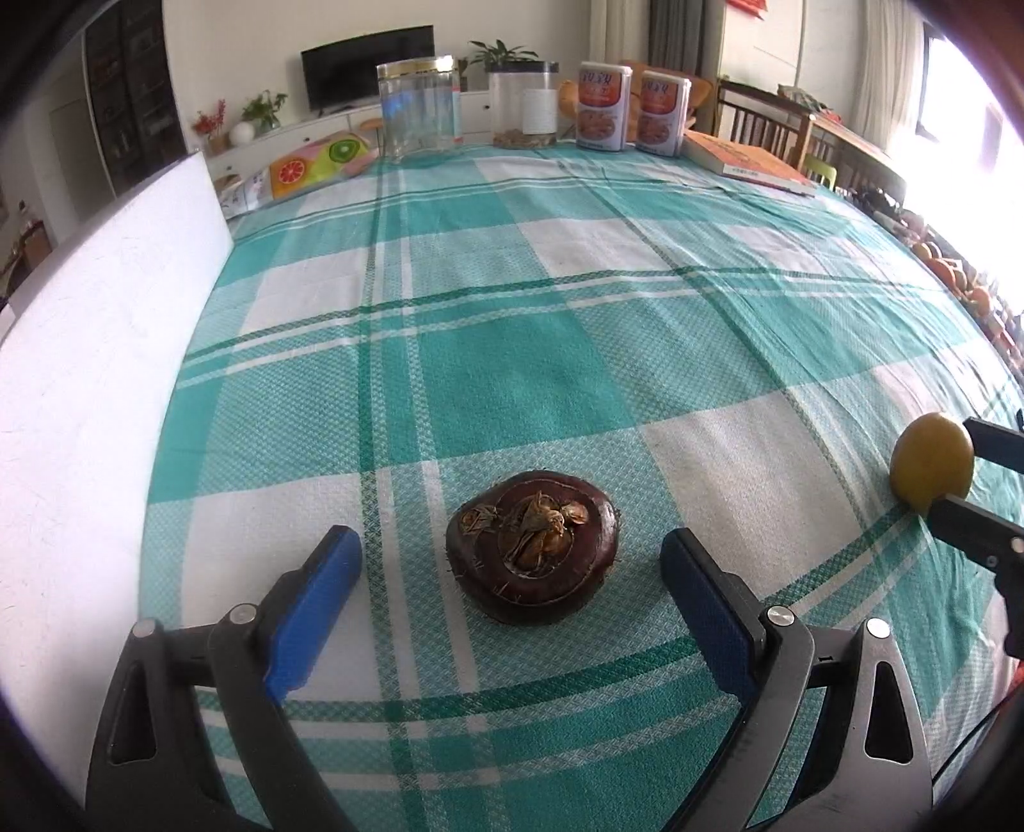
**Looking at this photo, what's the depth of the dark brown round fruit? Measure in inches. Roughly is fine.**
4 inches

**Measure the width of the dark brown round fruit from the image. Measure in inches. Roughly is fine.**
2 inches

